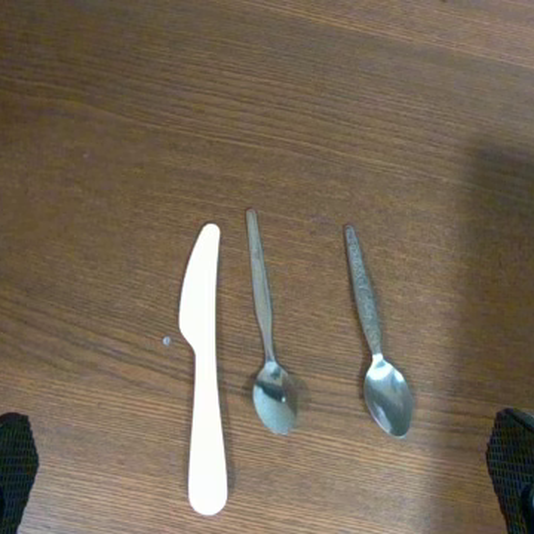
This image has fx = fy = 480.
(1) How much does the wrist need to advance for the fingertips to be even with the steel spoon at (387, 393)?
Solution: about 16.2cm
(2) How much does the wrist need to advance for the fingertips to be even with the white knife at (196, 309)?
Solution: about 19.1cm
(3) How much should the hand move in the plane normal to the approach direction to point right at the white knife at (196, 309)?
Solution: left: 4.3cm, down: 8.5cm
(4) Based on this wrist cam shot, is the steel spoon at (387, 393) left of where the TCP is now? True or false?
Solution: false
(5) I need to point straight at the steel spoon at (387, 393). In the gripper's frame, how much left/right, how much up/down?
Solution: right: 7.6cm, down: 12.8cm
